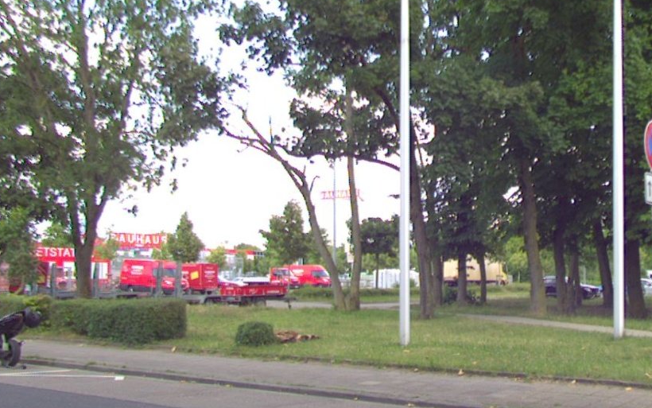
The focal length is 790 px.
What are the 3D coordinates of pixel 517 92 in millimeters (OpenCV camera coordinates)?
(4380, -2464, 17869)

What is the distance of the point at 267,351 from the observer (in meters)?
14.9

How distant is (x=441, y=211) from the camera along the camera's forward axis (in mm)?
30747

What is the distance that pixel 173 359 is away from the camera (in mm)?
15369

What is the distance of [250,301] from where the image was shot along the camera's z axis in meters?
34.5

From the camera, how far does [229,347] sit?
1564cm

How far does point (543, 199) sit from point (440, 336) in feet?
24.8

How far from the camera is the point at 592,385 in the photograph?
1026cm

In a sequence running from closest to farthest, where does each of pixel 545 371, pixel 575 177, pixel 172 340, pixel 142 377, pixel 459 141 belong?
pixel 545 371 → pixel 142 377 → pixel 172 340 → pixel 459 141 → pixel 575 177

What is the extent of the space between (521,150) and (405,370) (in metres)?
9.44

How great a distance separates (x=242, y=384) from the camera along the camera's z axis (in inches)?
459

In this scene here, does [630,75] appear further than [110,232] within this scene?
No

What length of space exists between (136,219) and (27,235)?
623 centimetres

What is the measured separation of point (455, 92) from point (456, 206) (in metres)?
13.4

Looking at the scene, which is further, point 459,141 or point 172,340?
point 459,141

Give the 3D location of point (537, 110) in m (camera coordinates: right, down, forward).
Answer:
(5.51, -2.37, 20.37)

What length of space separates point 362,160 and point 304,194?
7.94 metres

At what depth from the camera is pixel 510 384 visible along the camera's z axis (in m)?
10.8

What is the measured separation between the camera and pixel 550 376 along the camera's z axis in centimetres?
1086

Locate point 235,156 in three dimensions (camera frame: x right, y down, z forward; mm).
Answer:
(-3180, -1647, 29227)

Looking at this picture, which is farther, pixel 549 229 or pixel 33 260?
pixel 33 260

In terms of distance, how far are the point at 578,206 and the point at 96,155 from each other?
18077mm

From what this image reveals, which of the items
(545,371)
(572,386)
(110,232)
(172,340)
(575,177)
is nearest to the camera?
(572,386)
